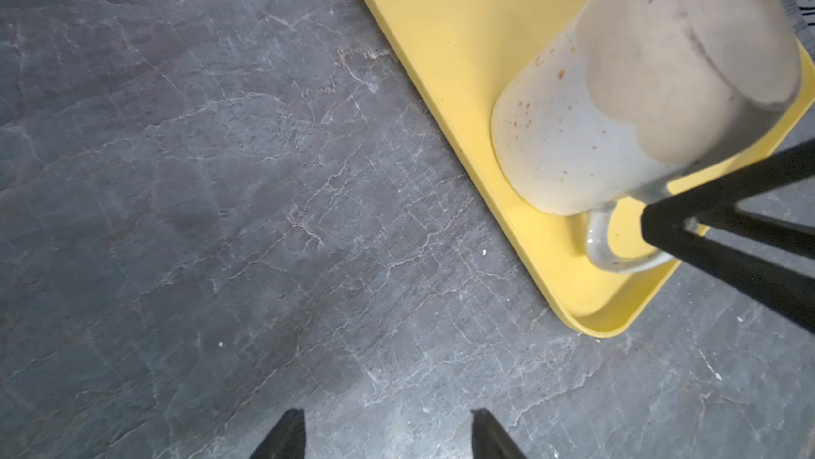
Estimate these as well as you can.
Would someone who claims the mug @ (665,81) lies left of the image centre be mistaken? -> yes
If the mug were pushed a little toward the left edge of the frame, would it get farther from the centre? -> no
